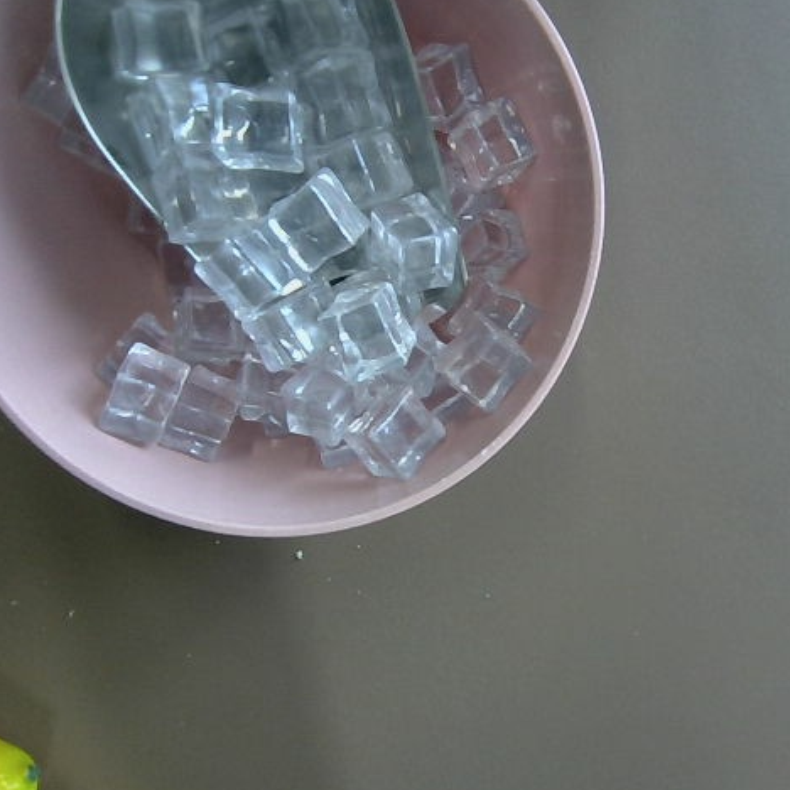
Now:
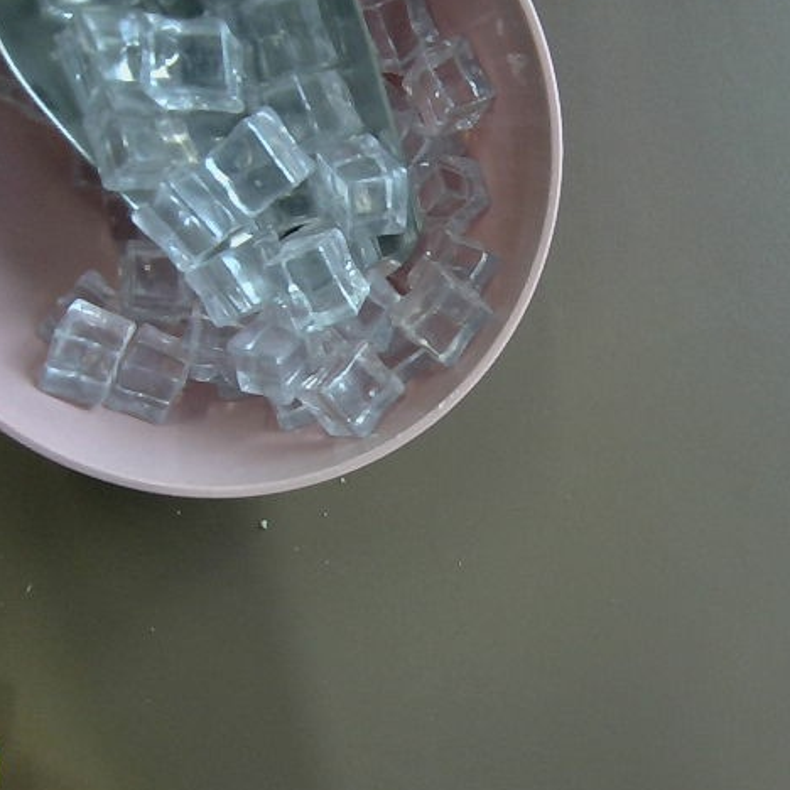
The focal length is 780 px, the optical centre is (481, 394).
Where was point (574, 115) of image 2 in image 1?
[606, 166]
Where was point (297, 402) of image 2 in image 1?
[343, 443]
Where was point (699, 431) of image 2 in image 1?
[722, 471]
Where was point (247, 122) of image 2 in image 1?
[309, 185]
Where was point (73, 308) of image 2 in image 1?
[132, 351]
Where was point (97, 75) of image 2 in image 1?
[167, 135]
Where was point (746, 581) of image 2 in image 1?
[766, 618]
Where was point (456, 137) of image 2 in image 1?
[496, 191]
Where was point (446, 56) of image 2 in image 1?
[489, 114]
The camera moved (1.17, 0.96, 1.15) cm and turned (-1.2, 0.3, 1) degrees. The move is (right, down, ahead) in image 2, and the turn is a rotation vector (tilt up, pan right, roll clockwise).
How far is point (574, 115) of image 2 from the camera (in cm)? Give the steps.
Same point in image 1: (606, 166)
Lens distortion: small
Without the rotation = (606, 166) rotated by (1.2, -0.3, -1) degrees = (598, 146)
Disparity in y = 146 − 115 = 31 px
Pixels from centre = 146 − 394 = -248 px
Depth = (focal length × move down − pixels from centre × move ahead) / disparity = (780 × 0.96 − (-248) × 1.15) / 31 = (748.8 − (-285.2)) / 31 = 1034 / 31 = 33.4 cm
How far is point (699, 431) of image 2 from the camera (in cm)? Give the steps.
Same point in image 1: (722, 471)
Lens distortion: small
Without the rotation = (722, 471) rotated by (1.2, -0.3, -1) degrees = (718, 450)
Disparity in x = 718 − 699 = 19 px
Pixels from centre = 718 − 481 = 237 px
Depth = (focal length × move right − pixels from centre × move ahead) / disparity = (780 × 1.17 − 237 × 1.15) / 19 = (912.6 − 272.55) / 19 = 640.05 / 19 = 33.7 cm
